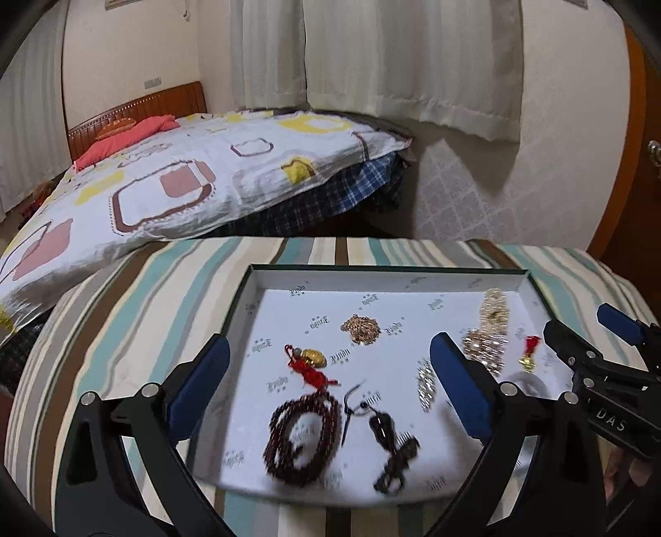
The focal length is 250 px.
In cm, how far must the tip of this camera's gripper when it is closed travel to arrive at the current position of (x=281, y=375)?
9.9

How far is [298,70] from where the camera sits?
0.895m

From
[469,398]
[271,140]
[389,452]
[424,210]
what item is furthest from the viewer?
[424,210]

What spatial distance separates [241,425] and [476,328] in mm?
237

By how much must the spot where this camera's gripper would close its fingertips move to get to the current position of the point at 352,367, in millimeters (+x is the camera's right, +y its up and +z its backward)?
(19, -51, -75)

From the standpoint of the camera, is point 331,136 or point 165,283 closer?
point 165,283

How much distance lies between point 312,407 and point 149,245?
403 mm

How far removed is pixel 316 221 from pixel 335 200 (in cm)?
8.1

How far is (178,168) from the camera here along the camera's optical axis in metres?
0.526

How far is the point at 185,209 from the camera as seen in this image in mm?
452

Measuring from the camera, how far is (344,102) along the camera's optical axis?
80.9cm

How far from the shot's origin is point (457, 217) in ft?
2.714

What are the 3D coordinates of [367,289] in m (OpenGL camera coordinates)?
(0.038, -0.025, -0.268)

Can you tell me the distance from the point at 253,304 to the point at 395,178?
80.8 cm

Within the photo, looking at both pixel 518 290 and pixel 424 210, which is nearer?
pixel 518 290

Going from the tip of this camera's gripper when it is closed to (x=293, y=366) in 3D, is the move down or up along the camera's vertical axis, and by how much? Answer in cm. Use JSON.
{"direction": "down", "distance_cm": 4.8}

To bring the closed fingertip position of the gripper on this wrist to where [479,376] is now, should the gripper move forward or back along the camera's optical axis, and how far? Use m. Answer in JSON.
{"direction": "back", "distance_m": 0.056}

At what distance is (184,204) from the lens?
460mm

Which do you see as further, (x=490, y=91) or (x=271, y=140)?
(x=271, y=140)

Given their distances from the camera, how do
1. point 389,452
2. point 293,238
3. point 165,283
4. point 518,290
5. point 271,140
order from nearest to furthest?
1. point 389,452
2. point 518,290
3. point 165,283
4. point 293,238
5. point 271,140

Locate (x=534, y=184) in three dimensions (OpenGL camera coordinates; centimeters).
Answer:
(61.2, 24.5, -55.5)

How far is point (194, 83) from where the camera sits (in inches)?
66.91

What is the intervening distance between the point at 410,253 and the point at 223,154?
54.8 cm

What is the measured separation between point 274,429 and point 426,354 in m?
0.145

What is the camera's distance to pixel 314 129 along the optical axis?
743 mm

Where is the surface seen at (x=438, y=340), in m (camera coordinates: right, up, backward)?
(0.049, -0.034, -0.107)

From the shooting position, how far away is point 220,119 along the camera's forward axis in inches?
47.19
